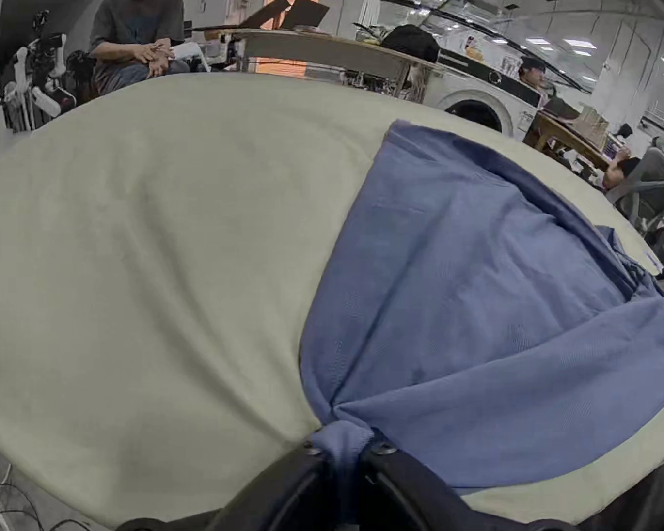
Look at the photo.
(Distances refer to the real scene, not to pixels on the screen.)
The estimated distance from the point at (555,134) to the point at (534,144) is 0.15 m.
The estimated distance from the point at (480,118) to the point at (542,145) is 0.42 m.
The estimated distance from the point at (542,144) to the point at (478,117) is 0.44 m.
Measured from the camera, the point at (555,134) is 1.09 m away.
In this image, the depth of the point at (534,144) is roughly 1.22 m.
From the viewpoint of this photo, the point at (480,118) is 1.19 m away.
